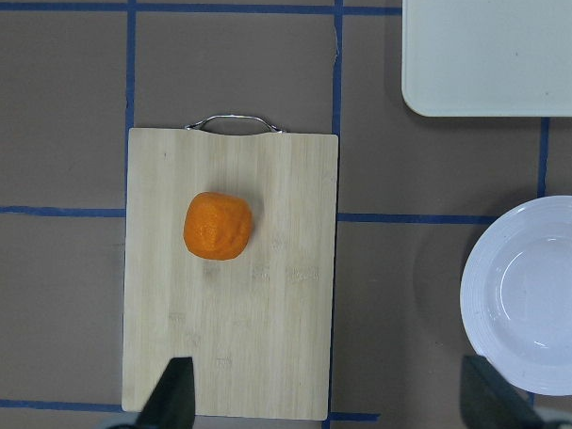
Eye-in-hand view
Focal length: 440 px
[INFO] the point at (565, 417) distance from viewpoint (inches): 20
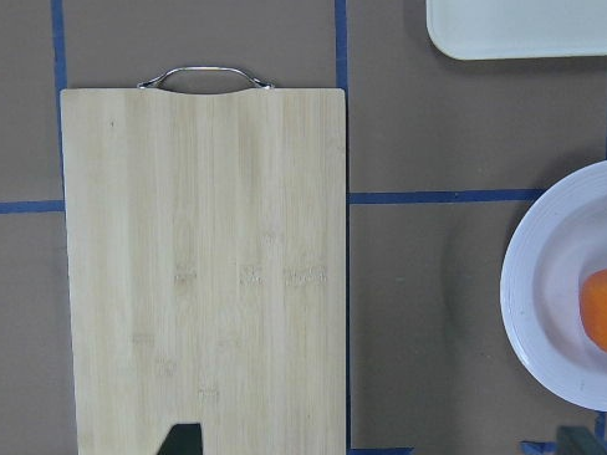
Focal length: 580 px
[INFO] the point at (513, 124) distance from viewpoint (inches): 20
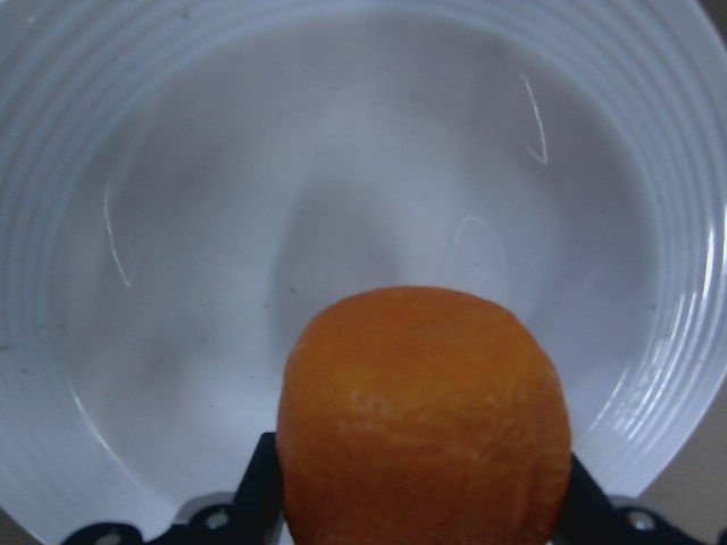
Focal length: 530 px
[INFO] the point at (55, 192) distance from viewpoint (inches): 5
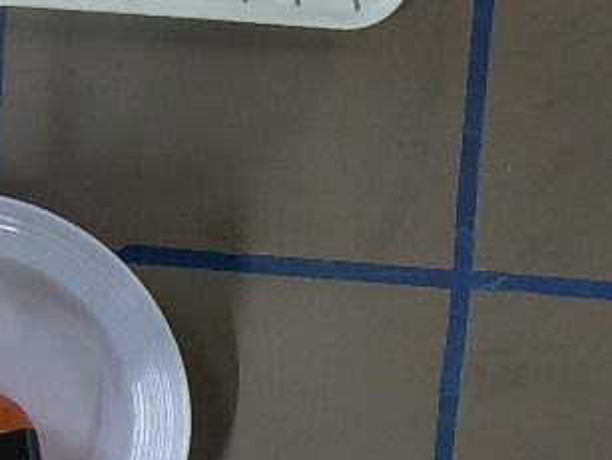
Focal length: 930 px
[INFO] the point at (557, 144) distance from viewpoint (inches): 18
